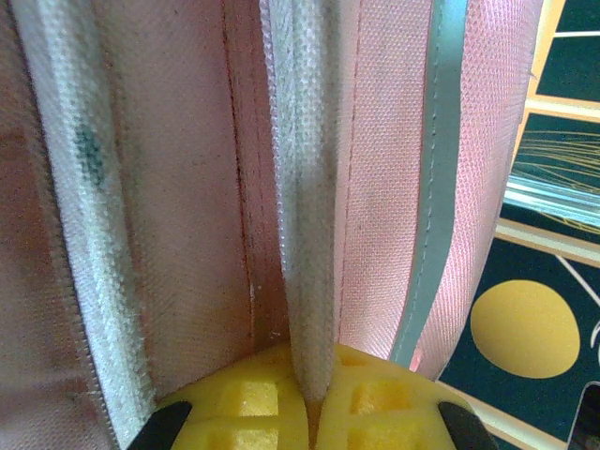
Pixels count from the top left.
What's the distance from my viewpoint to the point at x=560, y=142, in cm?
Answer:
58.8
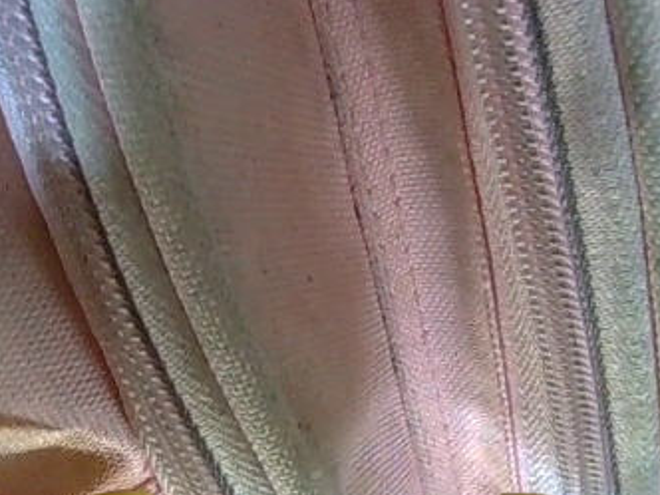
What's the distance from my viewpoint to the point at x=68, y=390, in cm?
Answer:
8.4
